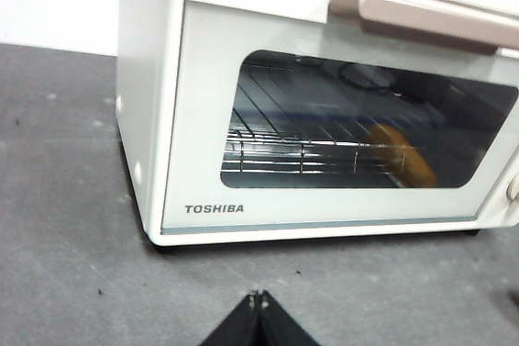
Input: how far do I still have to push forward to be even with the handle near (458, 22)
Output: In the gripper's forward direction, the gap from the tips to the handle near (458, 22) measures 13.3 cm.
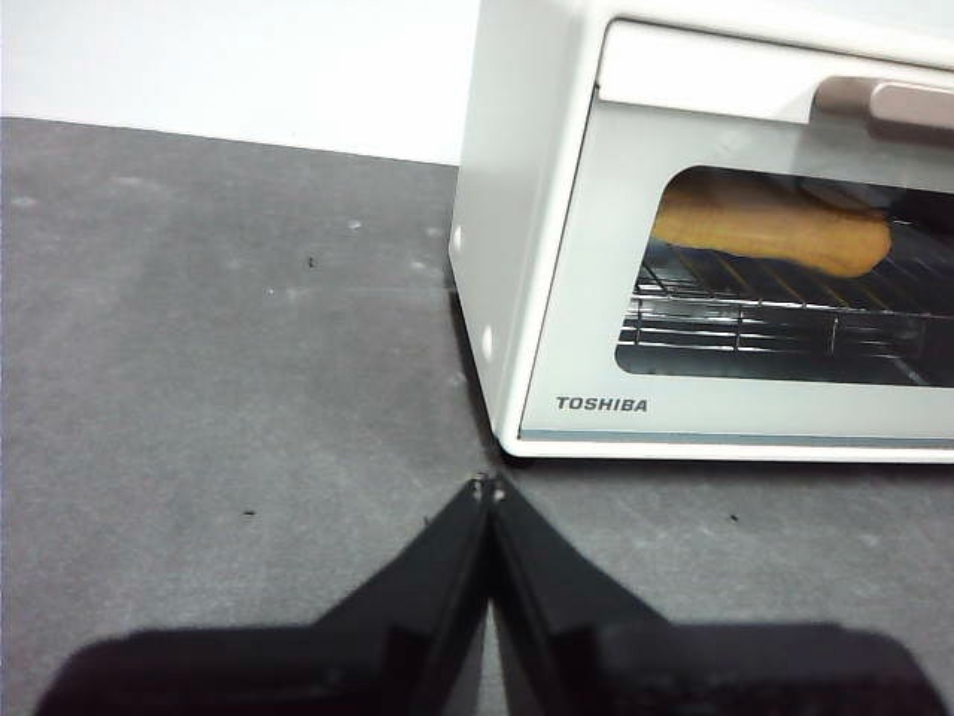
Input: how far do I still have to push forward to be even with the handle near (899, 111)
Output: In the gripper's forward direction, the gap from the tips to the handle near (899, 111) measures 11.2 cm.
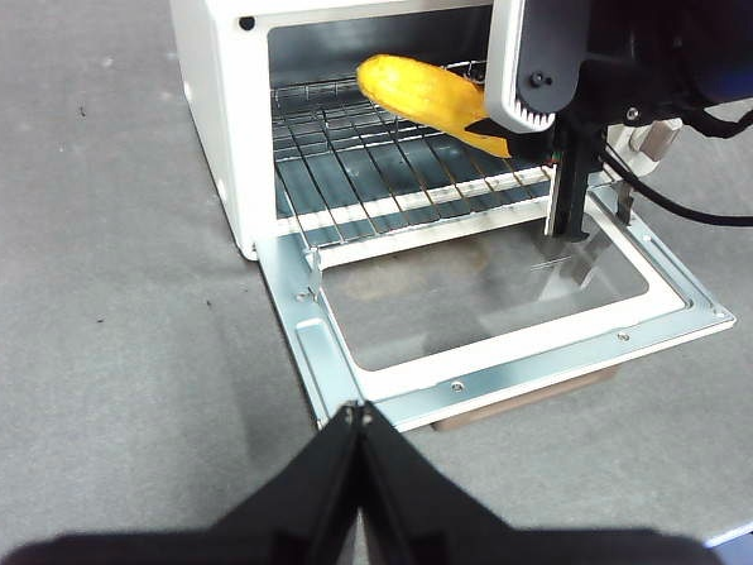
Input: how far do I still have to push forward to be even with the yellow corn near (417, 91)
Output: In the gripper's forward direction, the gap from the tips to the yellow corn near (417, 91) measures 24.6 cm.
